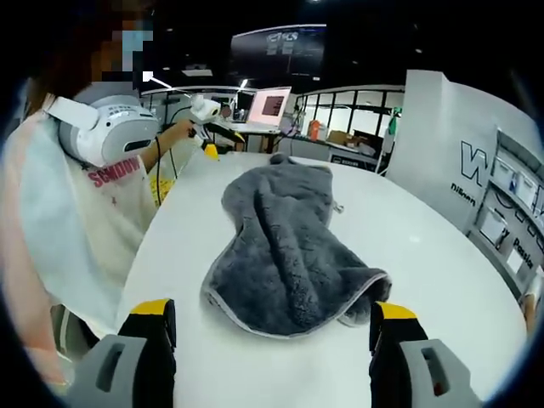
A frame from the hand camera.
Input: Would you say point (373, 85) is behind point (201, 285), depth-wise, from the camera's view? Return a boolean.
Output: True
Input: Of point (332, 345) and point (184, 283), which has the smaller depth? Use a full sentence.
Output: For point (332, 345) versus point (184, 283), closer to the camera is point (332, 345).
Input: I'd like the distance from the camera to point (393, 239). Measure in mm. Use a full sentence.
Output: In camera coordinates, point (393, 239) has a depth of 349 millimeters.
